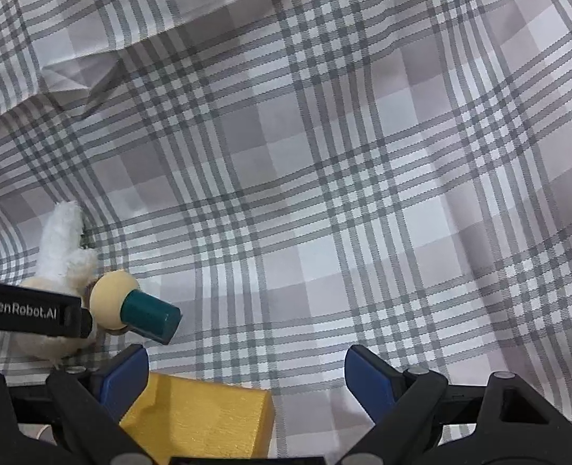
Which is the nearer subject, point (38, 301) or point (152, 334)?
point (38, 301)

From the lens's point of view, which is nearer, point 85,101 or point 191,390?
point 191,390

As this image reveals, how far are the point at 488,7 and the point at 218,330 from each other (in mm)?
264

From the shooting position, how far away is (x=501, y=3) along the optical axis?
0.193 metres

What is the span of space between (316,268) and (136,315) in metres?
0.113

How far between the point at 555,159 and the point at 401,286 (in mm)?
114

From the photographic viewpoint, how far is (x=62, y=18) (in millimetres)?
177

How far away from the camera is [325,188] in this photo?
0.246 m

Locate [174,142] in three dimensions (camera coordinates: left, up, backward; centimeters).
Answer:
(6.8, 5.6, -23.3)

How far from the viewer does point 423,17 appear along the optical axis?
195mm

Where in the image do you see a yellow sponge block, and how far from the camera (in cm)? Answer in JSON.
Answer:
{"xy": [207, 421], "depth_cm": 16.1}

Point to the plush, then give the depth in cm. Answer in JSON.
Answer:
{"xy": [62, 254], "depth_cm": 22.5}

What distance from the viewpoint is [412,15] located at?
0.636ft

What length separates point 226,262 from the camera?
0.260 metres

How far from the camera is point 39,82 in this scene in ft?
0.638

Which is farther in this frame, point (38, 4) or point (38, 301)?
point (38, 4)

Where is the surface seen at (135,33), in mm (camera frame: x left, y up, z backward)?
(80, 111, -187)

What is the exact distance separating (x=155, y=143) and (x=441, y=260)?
18.5cm

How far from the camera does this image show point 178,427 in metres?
0.159
